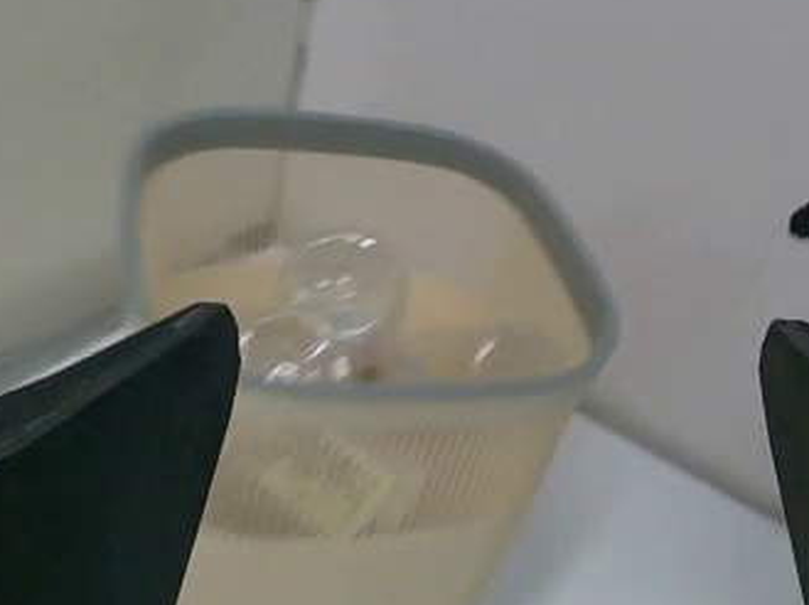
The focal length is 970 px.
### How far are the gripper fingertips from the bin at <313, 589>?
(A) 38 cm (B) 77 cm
(A)

